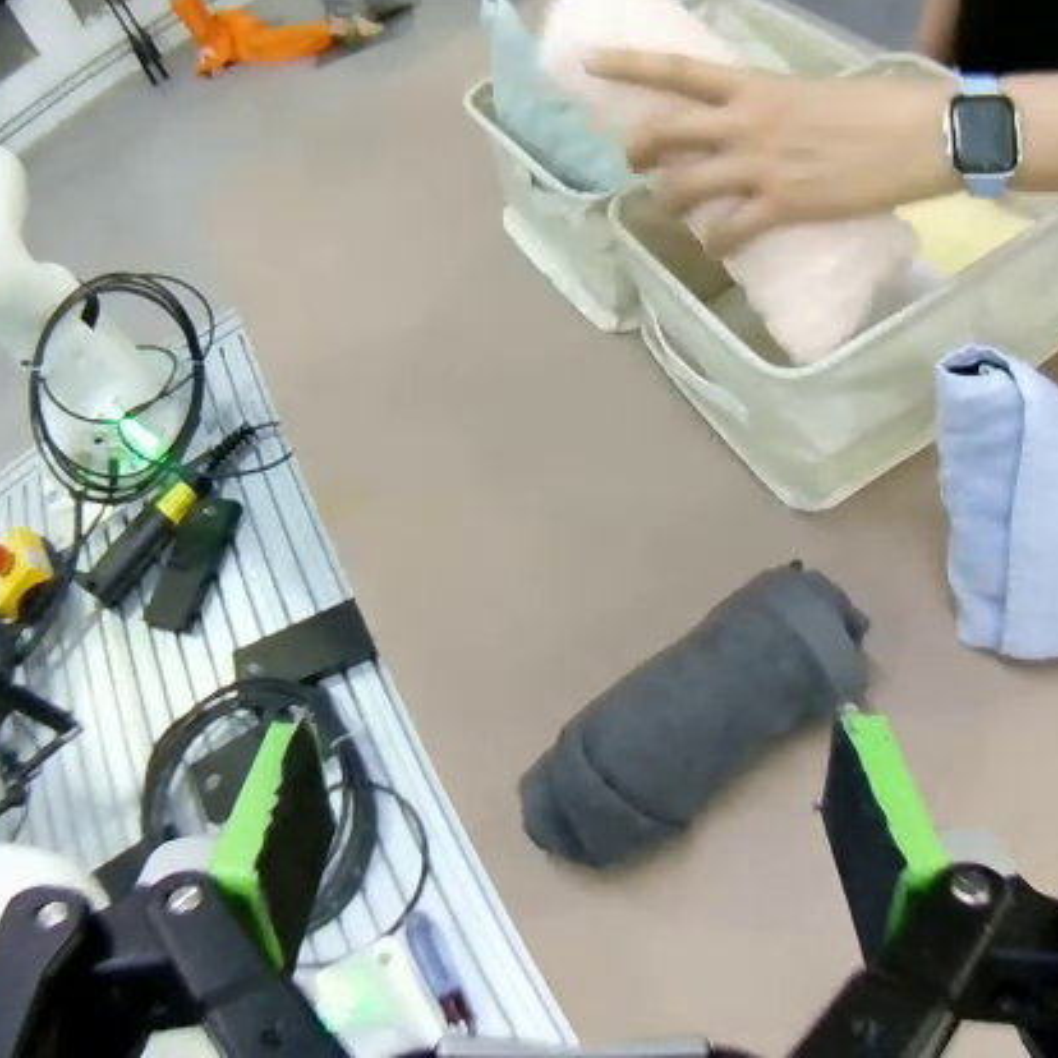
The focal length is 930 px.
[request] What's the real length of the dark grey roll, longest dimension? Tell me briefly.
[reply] About 21.5 cm.
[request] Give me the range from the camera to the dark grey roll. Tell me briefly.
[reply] Close to 45.8 cm.
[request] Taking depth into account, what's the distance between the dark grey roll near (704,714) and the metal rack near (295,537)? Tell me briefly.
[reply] 55.3 cm or so.
